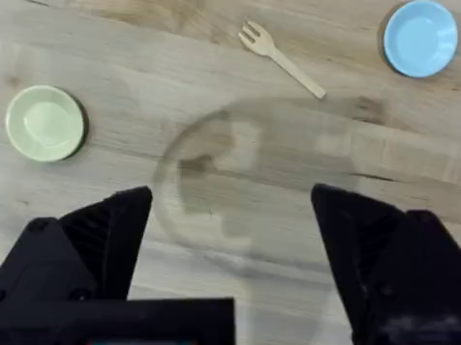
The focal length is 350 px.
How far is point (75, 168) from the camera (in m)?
0.388
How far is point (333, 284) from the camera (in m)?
0.417
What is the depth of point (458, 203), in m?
0.413
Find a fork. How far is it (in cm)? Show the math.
Location: (280, 58)
Opposite edges: (243, 25), (312, 94)
Apparent size = sqrt((312 - 243)^2 + (94 - 25)^2) = 98 px
Actual size: about 10.5 cm
Distance = focal length * actual size / apparent size = 350 * 10.5 / 98 = 37.5 cm
